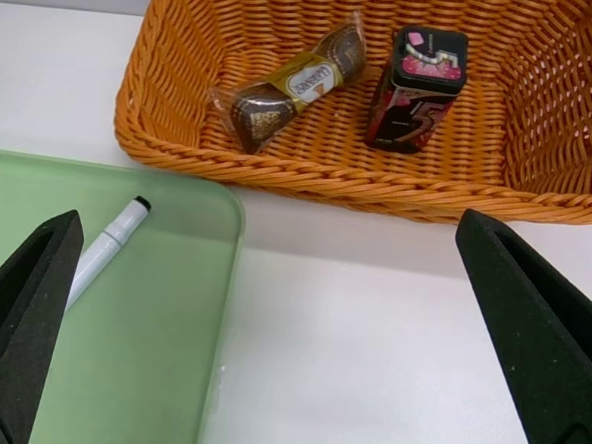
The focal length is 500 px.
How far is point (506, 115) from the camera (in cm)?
37.3
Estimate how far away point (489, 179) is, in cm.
35.6
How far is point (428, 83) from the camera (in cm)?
29.4
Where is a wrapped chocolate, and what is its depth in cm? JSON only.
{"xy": [293, 84], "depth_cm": 34.9}
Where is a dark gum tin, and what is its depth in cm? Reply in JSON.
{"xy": [418, 84], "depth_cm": 29.6}
